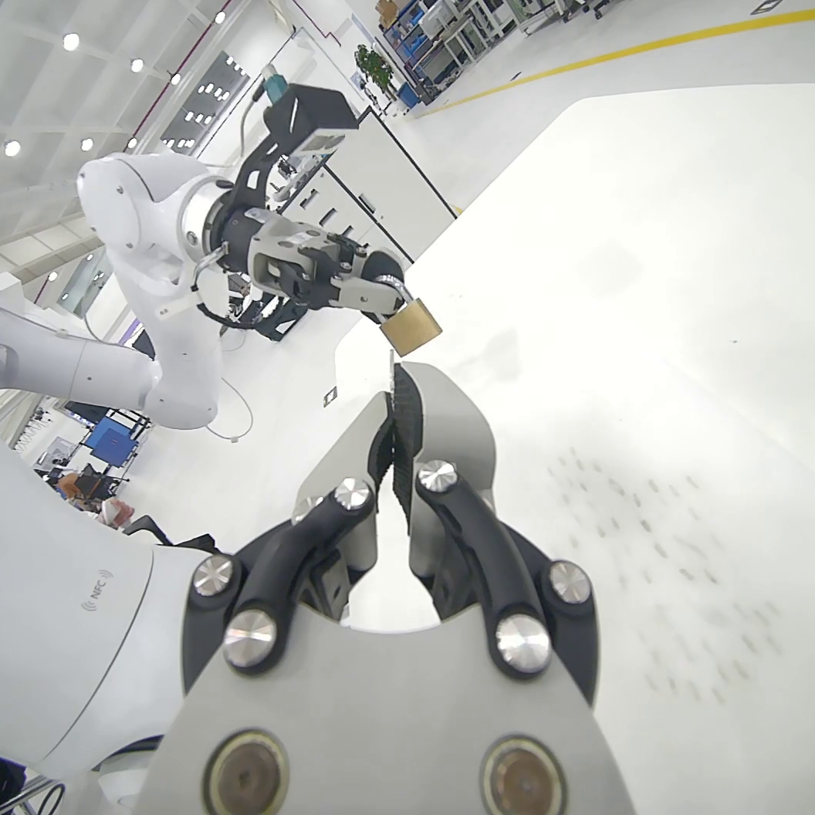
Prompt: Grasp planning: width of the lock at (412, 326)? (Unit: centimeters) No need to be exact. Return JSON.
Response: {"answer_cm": 4}

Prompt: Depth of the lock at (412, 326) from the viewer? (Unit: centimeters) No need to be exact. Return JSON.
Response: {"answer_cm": 28}

